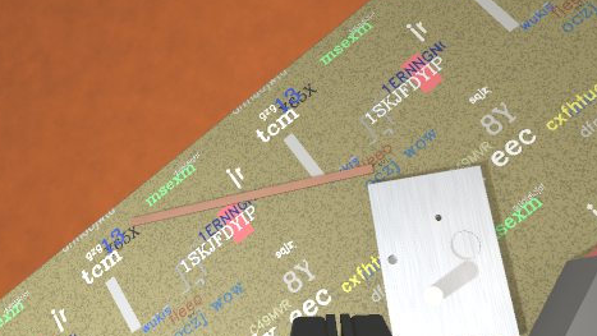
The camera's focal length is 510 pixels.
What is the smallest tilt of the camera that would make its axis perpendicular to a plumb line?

71 deg

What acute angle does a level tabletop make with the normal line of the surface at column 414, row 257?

90 deg

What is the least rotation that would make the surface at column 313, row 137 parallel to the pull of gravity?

90 deg

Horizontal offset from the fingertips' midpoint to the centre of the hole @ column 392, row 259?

0.03 m

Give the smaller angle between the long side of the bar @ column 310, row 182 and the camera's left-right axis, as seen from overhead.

10 deg

